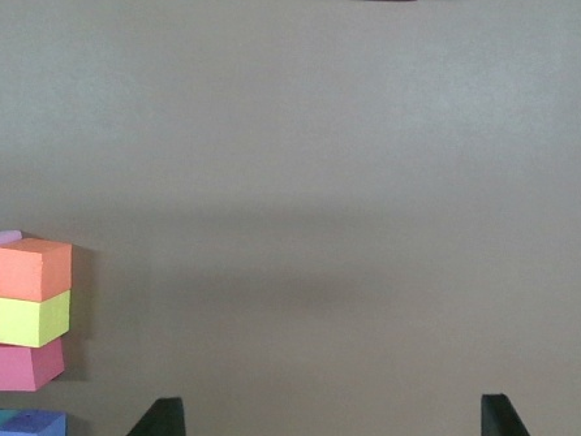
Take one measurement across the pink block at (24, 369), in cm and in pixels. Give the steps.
Real size ≈ 5.6 cm
Endpoints: (23, 346), (26, 389)
Size in pixels = √((26 - 23)² + (389 - 346)²) = 43 px
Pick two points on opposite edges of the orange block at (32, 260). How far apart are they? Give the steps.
Real size ≈ 8.1 cm
Endpoints: (32, 238), (32, 301)
Size in pixels = 301 - 238 = 63 px
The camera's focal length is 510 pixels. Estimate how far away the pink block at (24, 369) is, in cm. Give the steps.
Depth = focal length · real size / size in pixels = 510 · 5.6 / 43 = 66.4 cm
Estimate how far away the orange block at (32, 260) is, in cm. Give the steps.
Depth = focal length · real size / size in pixels = 510 · 8.1 / 63 = 65.6 cm
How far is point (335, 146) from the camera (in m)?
0.622
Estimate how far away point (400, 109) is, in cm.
61.1
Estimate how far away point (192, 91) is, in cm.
62.1
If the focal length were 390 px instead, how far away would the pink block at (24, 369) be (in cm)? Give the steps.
Depth = focal length · real size / size in pixels = 390 · 5.6 / 43 = 50.8 cm
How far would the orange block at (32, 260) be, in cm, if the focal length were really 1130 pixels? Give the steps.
Depth = focal length · real size / size in pixels = 1130 · 8.1 / 63 = 145.3 cm
